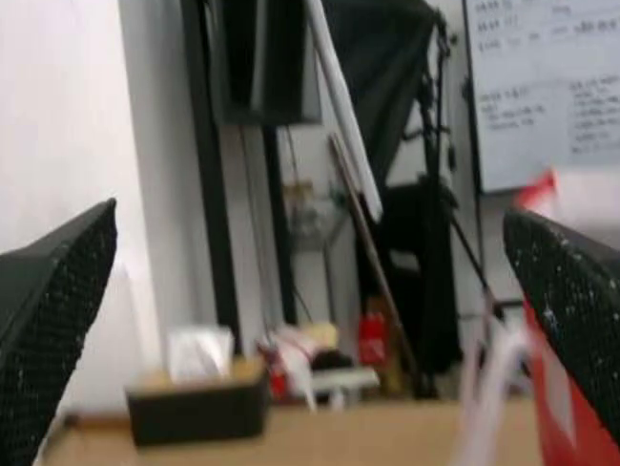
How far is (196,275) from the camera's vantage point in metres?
1.021

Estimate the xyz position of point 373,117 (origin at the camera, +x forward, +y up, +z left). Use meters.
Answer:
(1.286, 0.239, -0.173)

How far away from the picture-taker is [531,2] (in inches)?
88.80

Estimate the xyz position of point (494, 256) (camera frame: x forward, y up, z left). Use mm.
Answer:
(2583, -90, -982)

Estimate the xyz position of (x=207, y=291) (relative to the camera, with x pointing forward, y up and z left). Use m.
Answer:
(1.066, -0.102, 0.239)

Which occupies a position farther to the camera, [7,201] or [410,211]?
[410,211]

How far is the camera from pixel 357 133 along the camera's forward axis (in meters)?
1.236

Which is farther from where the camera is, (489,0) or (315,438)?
(489,0)

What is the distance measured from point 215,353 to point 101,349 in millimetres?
253

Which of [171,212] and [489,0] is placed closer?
[171,212]

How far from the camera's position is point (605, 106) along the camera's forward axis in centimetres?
223.9

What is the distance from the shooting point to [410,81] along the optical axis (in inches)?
51.36

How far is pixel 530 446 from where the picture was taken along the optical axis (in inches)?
26.82

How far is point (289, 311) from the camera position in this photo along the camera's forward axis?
1538mm

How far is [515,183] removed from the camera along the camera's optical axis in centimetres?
235.8

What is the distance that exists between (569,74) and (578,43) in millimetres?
114

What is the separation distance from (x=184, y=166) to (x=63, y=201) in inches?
9.83

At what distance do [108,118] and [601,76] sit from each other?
225.4 centimetres

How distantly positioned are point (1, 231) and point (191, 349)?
1.574 ft

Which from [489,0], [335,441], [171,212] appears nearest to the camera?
[335,441]

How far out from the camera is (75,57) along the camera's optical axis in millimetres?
830

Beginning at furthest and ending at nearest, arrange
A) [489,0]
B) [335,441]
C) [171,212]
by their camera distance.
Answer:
[489,0] → [171,212] → [335,441]

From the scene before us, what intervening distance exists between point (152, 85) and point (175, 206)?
19.3 centimetres
